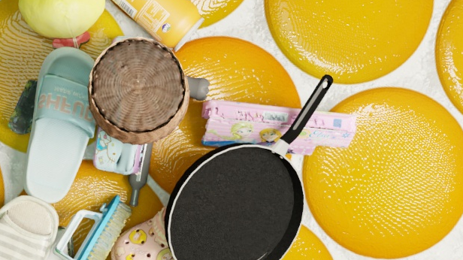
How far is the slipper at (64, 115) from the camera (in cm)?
106.0
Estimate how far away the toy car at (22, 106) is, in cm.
109.2
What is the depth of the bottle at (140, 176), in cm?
109.4
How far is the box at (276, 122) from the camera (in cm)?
106.6
